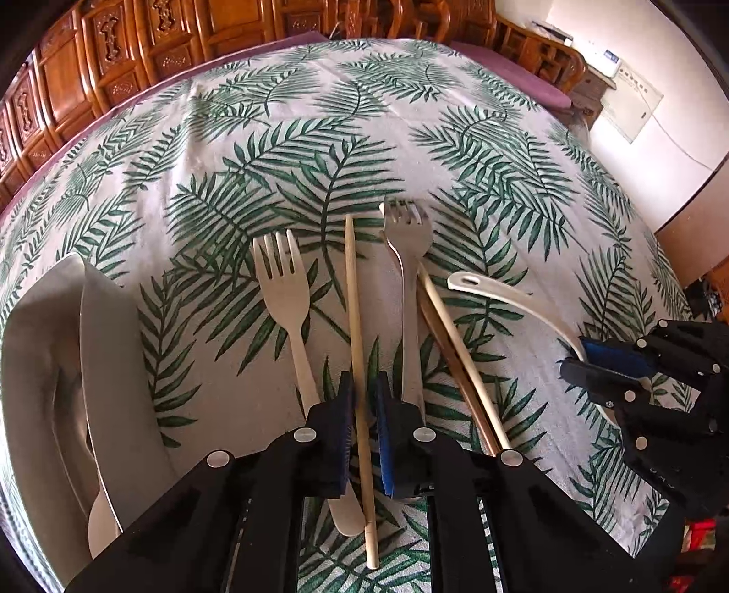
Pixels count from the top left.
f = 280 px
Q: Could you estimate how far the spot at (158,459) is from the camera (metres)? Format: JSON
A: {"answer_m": 0.093}
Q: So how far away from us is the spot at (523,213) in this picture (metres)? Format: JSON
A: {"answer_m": 0.187}
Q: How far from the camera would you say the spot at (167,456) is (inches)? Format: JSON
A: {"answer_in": 4.0}
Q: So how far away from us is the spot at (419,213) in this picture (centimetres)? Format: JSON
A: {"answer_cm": 16.2}
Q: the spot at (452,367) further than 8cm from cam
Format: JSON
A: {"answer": true}
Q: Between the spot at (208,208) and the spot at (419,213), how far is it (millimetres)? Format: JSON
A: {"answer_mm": 141}
